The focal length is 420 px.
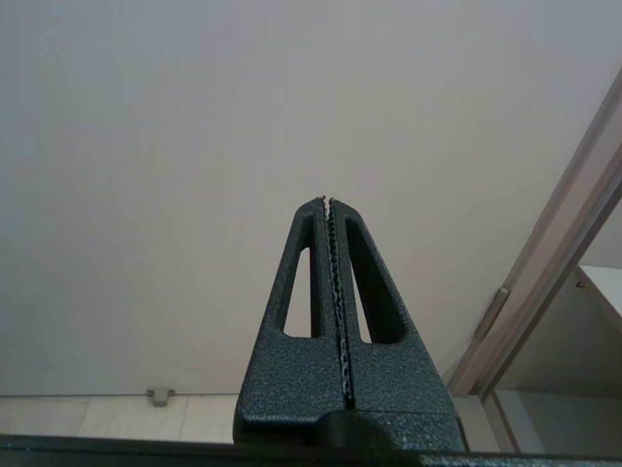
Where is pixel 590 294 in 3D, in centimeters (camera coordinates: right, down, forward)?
(46.2, 10.2, 71.1)

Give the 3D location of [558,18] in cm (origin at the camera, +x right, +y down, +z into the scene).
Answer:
(27.1, -23.6, 47.0)

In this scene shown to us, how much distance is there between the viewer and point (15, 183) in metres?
0.512

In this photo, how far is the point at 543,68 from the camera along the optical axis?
1.638 feet

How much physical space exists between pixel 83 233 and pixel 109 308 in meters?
0.154

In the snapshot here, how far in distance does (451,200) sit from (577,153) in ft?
0.560

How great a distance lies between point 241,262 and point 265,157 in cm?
18.3

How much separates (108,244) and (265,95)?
318mm

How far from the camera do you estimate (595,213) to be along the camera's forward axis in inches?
24.38

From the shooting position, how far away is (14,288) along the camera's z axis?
0.614m

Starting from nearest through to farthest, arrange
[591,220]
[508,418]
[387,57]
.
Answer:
[387,57] < [591,220] < [508,418]

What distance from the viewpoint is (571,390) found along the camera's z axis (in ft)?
3.013

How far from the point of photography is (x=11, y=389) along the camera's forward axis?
75.7cm

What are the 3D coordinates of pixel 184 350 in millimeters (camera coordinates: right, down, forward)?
(-236, 216, 748)

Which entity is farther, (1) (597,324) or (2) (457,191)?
(1) (597,324)

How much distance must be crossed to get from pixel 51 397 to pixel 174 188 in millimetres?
559

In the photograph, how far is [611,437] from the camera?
0.864 metres

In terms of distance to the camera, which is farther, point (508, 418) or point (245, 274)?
point (508, 418)

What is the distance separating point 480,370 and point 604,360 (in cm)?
23.4

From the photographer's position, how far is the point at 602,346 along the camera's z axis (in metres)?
0.810

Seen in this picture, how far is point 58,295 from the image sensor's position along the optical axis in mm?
631

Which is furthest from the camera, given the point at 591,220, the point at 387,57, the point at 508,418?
the point at 508,418

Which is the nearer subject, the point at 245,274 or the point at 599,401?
the point at 245,274
